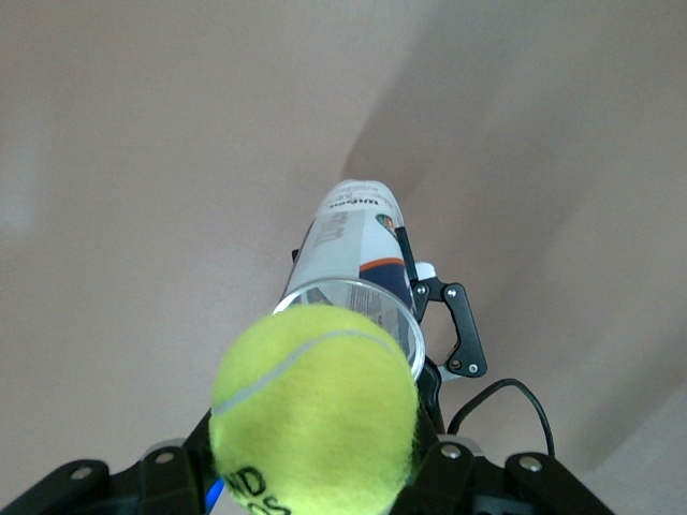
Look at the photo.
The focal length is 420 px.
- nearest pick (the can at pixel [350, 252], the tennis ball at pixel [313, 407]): The tennis ball
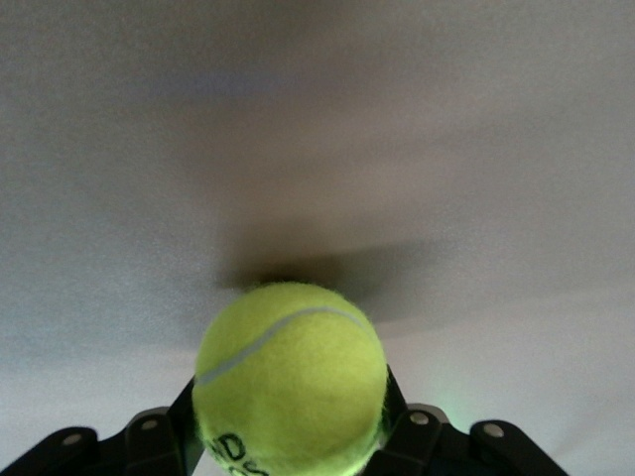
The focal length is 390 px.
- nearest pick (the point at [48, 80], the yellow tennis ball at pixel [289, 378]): The point at [48, 80]
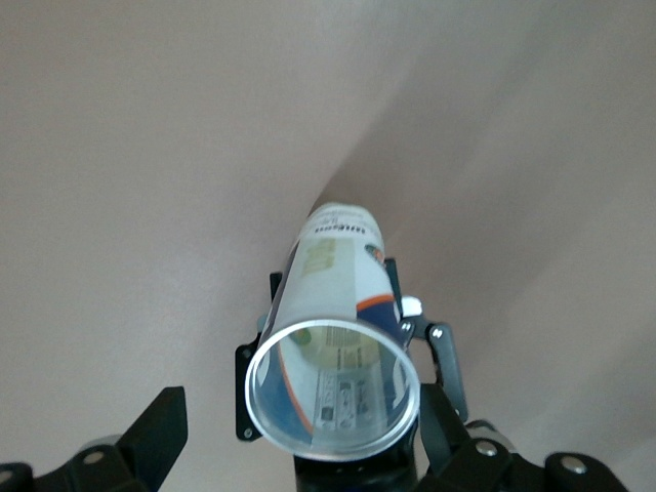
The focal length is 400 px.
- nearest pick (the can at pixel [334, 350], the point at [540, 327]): The can at pixel [334, 350]
